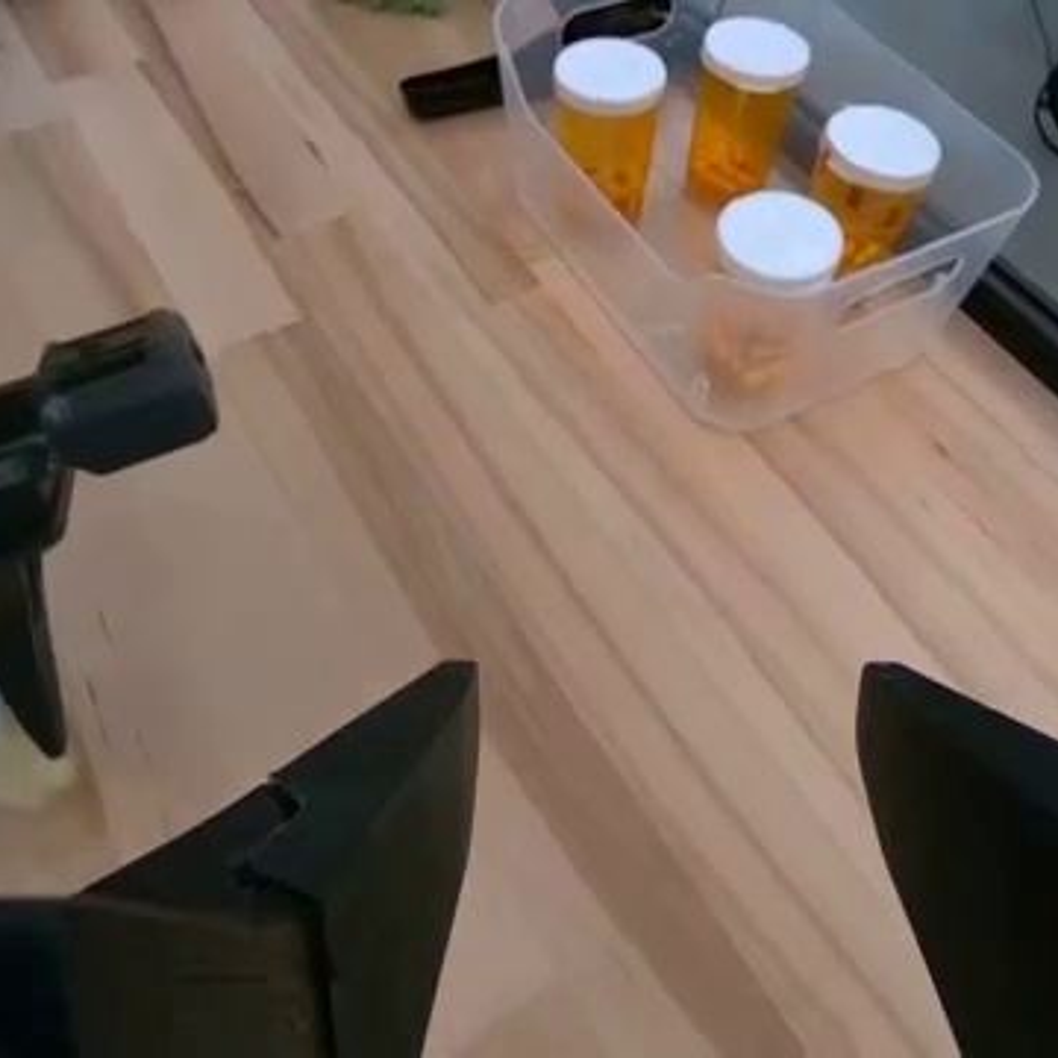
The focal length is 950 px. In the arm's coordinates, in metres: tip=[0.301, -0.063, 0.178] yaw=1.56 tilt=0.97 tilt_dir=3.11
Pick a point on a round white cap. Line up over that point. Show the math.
Round white cap: pixel (612, 74)
Going straight down, the gripper lands at: (608, 989)
Gap right in the image ~ -0.001 m
Gap up in the image ~ 0.317 m
Image right, in the arm's axes = (cos(yaw), sin(yaw)) = (cos(1.56), sin(1.56)) = (0.011, 1.000)
Image up, in the arm's axes = (-sin(yaw), cos(yaw)) = (-1.000, 0.011)
Move = gap right * image right + gap up * image up = -0.001 * (0.011, 1.000) + 0.317 * (-1.000, 0.011) = (-0.317, 0.002) m
Goal = tip + move = (0.301, -0.063) + (-0.317, 0.002) = (-0.016, -0.061) m
Length of the move = sqrt((-0.317)**2 + 0.002**2) = 0.317 m
Lined up to begin with (within 0.02 m)? 0.317 >= 0.02, so no
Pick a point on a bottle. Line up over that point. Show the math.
Bottle: pixel (756, 57)
Going straight down, the gripper lands at: (608, 989)
Gap right in the image ~ 0.058 m
Gap up in the image ~ 0.339 m
Image right, in the arm's axes = (cos(yaw), sin(yaw)) = (cos(1.56), sin(1.56)) = (0.011, 1.000)
Image up, in the arm's axes = (-sin(yaw), cos(yaw)) = (-1.000, 0.011)
Move = gap right * image right + gap up * image up = 0.058 * (0.011, 1.000) + 0.339 * (-1.000, 0.011) = (-0.338, 0.062) m
Goal = tip + move = (0.301, -0.063) + (-0.338, 0.062) = (-0.037, -0.001) m
Length of the move = sqrt((-0.338)**2 + 0.062**2) = 0.344 m
Lined up to begin with (within 0.02 m)? 0.344 >= 0.02, so no
